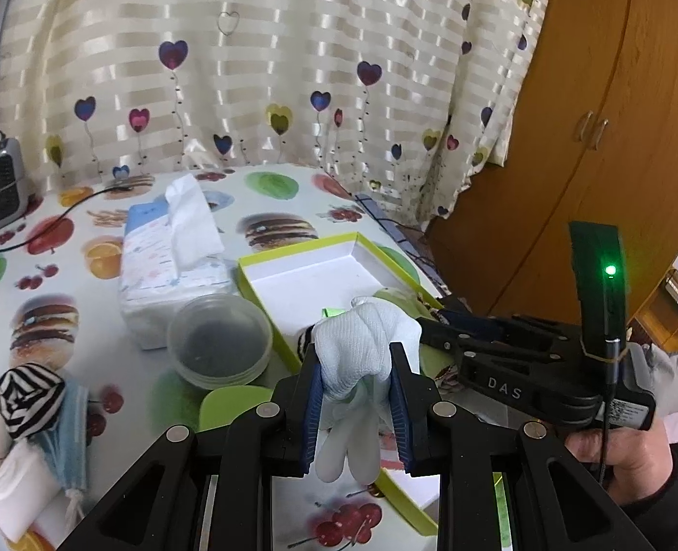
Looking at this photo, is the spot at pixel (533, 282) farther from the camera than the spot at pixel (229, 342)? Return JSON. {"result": true}
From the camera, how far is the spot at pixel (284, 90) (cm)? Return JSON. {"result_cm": 55.1}
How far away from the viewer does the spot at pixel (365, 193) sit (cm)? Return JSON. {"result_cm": 85.8}
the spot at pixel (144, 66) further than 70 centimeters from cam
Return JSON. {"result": false}
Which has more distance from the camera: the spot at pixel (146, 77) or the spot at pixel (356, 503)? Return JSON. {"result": "spot at pixel (146, 77)"}
